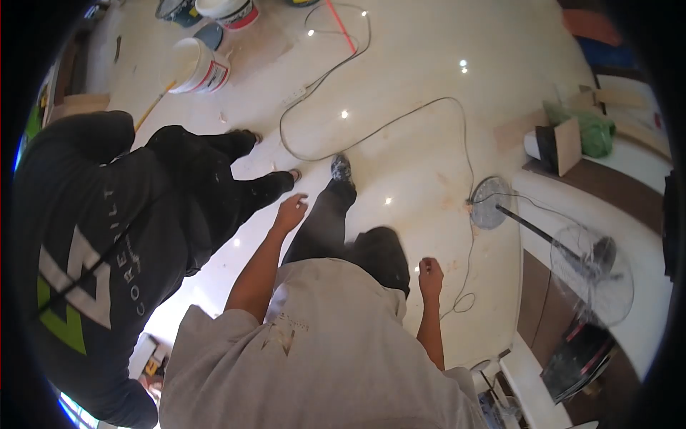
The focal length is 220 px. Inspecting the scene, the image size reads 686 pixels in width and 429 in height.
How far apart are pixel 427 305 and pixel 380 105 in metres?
1.089

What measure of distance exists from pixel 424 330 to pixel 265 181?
803 millimetres

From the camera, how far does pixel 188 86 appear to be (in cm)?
70.3

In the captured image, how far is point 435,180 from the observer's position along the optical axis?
4.232ft

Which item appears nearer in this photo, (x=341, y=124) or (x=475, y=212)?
(x=341, y=124)

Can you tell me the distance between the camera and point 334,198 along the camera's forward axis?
856 mm

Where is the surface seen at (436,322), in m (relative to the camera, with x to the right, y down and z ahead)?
(0.248, 0.267, 0.524)

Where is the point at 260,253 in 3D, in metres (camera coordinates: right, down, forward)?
(-0.193, 0.063, 0.464)

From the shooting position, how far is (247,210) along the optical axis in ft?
2.473

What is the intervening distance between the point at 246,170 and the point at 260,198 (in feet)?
1.753

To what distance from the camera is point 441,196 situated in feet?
4.338

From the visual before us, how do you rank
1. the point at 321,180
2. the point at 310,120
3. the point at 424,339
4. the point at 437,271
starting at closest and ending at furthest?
the point at 424,339, the point at 437,271, the point at 310,120, the point at 321,180

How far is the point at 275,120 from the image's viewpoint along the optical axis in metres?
1.115

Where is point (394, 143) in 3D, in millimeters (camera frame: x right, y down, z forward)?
(283, -486, 1215)

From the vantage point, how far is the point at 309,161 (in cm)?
123.0

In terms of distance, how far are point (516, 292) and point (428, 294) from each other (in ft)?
7.048

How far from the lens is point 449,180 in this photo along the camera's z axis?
1291 mm

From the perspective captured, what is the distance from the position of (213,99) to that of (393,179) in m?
1.241

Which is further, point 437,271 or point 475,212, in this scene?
point 475,212

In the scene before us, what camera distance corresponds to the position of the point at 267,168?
1224 mm

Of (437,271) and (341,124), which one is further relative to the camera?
(341,124)

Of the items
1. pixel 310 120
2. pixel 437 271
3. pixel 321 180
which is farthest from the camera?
pixel 321 180

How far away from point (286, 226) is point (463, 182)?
123.0 centimetres
